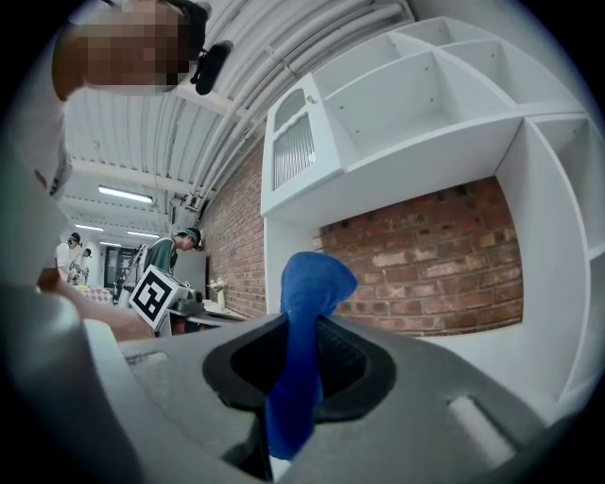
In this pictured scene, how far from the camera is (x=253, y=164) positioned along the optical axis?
1346 millimetres

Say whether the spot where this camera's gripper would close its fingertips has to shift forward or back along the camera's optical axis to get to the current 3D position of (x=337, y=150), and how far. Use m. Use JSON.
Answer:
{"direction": "forward", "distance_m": 0.171}

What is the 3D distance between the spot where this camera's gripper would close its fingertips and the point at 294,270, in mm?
31

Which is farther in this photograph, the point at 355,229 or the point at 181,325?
the point at 355,229

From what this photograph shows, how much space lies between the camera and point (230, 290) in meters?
1.33

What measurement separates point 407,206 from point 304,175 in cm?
38.4

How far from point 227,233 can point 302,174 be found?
152.7cm

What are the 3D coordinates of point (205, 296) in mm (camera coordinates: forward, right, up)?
(1785, -1444, -806)

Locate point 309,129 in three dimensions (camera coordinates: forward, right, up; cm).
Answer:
(36.0, 1.8, 33.6)

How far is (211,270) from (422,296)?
233.9 cm

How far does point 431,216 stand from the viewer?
378 millimetres

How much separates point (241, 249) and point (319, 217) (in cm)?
98.5

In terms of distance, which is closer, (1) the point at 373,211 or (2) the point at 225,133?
(1) the point at 373,211

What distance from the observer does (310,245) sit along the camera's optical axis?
602mm

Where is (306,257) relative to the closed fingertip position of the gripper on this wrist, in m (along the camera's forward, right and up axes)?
(0.019, 0.010, 0.039)

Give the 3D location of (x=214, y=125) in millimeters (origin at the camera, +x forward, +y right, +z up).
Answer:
(1344, -1149, 1499)

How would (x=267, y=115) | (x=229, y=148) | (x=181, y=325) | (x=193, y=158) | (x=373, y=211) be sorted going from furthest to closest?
(x=193, y=158) > (x=229, y=148) > (x=267, y=115) > (x=373, y=211) > (x=181, y=325)

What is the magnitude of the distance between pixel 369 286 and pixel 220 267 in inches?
66.59

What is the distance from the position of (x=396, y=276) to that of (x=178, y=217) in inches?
168.78

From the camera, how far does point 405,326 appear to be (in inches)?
15.10

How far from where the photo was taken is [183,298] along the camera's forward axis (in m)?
0.17

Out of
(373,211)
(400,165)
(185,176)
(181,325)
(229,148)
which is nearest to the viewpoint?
(181,325)

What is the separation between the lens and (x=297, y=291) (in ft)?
0.35

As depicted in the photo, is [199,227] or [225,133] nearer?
[225,133]

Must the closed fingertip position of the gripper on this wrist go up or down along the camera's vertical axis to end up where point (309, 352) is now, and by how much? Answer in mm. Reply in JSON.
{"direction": "down", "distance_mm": 29}

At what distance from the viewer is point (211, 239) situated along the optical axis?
6.793 ft

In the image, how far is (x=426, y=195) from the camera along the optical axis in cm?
39.1
